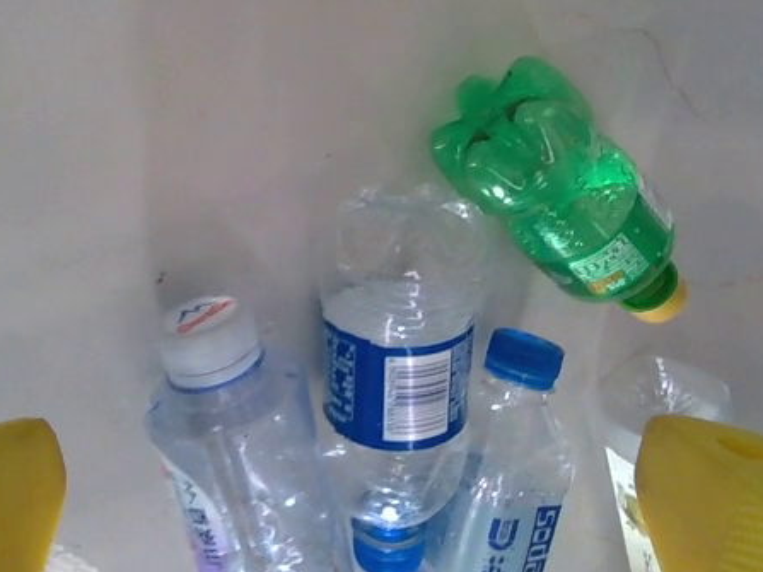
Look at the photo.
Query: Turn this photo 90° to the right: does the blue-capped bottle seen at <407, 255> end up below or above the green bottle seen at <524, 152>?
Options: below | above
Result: above
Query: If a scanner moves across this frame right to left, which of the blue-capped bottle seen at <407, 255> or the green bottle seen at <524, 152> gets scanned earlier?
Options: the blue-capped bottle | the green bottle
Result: the green bottle
